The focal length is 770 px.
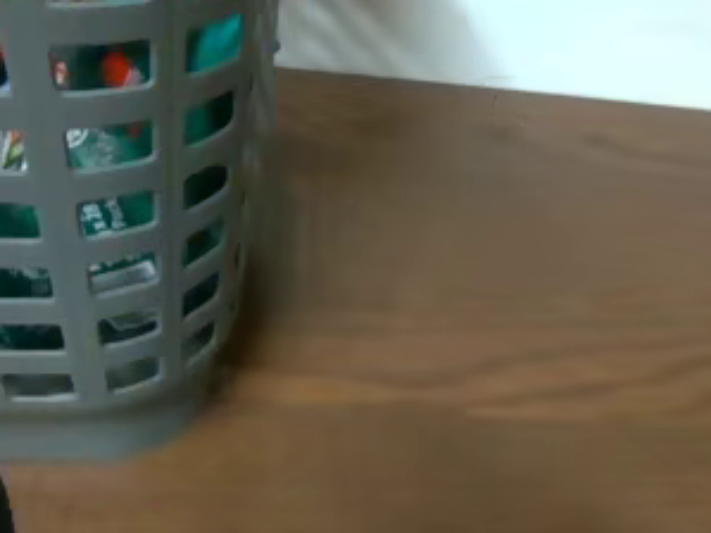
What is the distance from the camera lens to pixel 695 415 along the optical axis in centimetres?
33.5

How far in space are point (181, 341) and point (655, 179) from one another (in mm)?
365

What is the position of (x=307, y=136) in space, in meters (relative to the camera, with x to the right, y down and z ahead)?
(-0.030, -0.088, 0.530)

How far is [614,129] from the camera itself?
570 mm

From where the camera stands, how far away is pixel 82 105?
0.197 metres

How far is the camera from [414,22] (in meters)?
0.592

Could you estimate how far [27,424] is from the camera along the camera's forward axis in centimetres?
29.0

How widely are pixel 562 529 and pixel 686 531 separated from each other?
50mm

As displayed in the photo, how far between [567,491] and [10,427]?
0.207 meters

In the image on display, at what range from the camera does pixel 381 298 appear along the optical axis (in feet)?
1.295

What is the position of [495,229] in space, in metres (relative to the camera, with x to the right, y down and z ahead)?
(0.084, -0.022, 0.451)

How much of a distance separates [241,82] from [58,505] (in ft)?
0.553

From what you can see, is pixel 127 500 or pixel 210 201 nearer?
pixel 210 201

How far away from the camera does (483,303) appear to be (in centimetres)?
39.4

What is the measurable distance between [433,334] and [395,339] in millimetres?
19

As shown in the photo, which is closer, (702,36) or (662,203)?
(662,203)

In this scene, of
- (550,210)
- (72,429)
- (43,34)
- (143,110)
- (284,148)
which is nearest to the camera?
(43,34)

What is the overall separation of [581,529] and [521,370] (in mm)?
86

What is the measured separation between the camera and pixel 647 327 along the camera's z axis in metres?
0.383

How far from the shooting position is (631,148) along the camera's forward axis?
545 mm

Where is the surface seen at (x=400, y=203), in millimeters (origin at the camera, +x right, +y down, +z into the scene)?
(29, -38, 468)

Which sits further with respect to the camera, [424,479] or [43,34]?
[424,479]

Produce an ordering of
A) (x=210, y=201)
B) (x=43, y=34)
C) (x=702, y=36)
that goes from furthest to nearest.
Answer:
(x=702, y=36)
(x=210, y=201)
(x=43, y=34)
